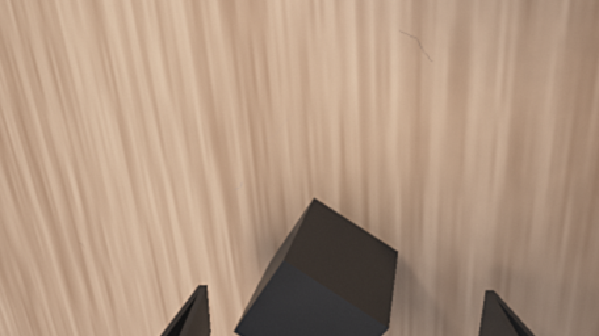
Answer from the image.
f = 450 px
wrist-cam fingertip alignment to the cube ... left: 0.7 centimeters, then up: 1.3 centimeters
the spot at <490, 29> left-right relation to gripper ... right
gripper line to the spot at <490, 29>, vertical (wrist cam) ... up: 8.1 centimeters
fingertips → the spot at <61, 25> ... 13.3 centimeters
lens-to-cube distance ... 12.4 centimeters
